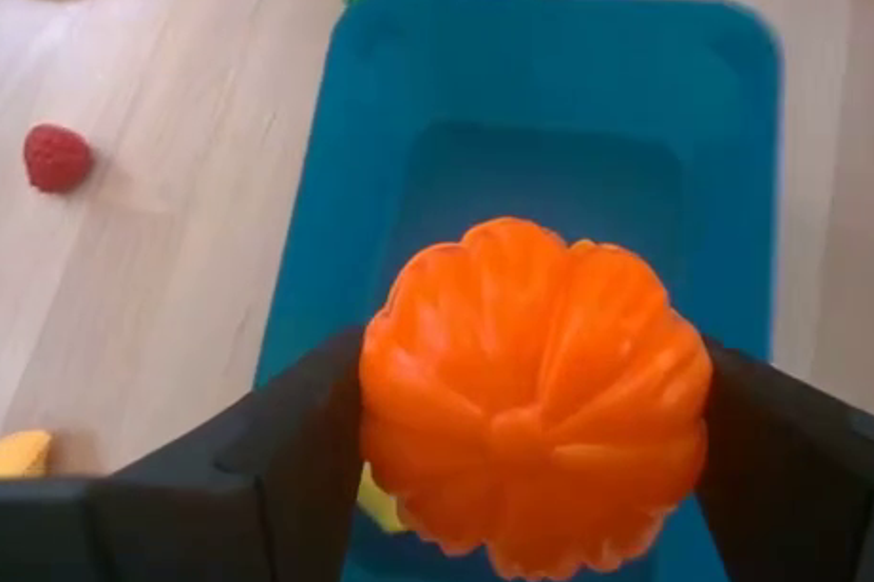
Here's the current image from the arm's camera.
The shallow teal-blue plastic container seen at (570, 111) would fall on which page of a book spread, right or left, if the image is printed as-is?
right
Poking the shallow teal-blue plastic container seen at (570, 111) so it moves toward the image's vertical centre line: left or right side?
right
